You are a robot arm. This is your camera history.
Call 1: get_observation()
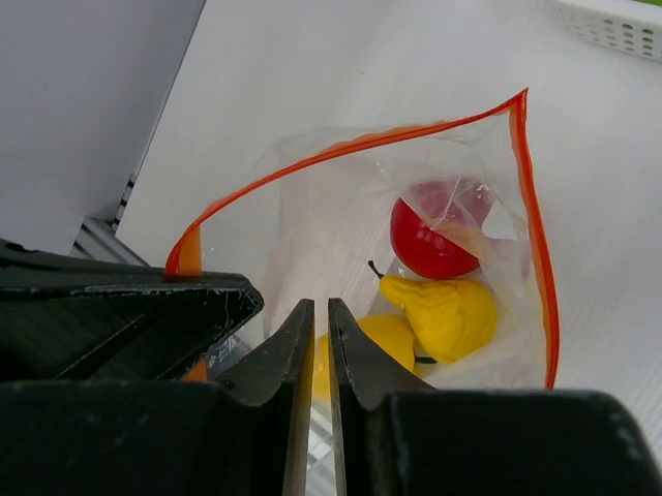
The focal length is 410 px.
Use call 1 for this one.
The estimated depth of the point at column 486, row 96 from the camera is 332 millimeters.
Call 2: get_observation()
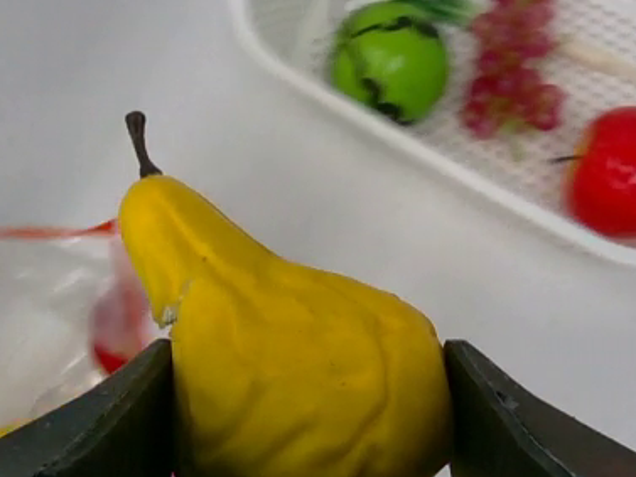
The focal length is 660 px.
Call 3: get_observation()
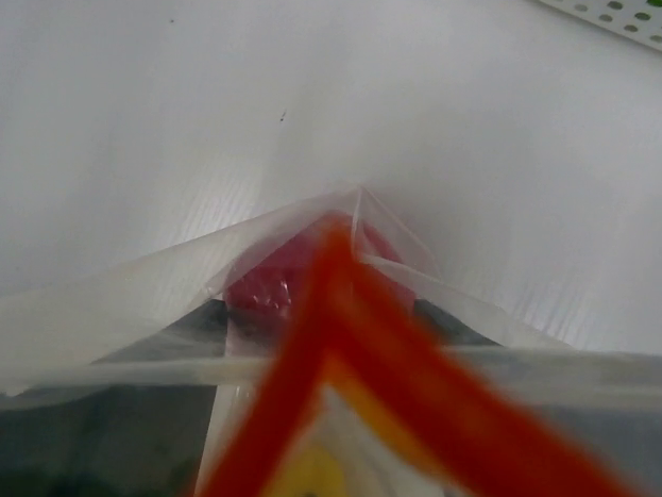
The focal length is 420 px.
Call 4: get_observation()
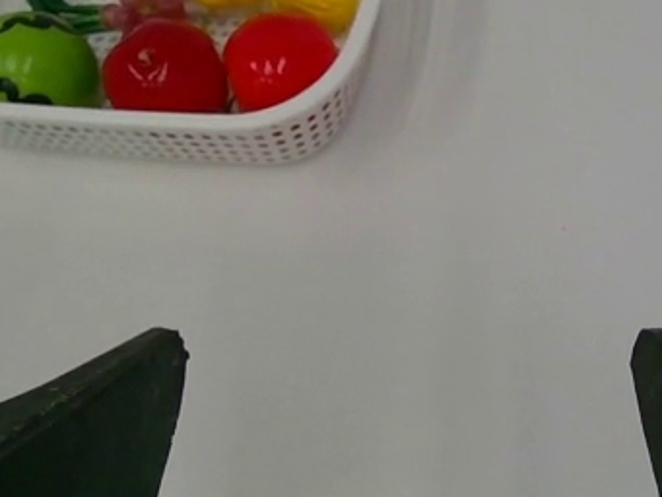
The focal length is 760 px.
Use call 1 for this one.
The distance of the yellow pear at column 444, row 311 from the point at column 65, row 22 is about 547 millimeters.
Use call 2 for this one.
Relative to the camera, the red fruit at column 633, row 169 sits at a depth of 384 millimeters.
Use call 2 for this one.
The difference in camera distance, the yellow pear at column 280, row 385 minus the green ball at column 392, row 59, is -300 millimeters.
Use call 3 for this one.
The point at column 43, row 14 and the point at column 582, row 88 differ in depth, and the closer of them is the point at column 582, row 88.
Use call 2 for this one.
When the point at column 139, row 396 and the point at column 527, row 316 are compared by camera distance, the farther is the point at column 527, row 316.
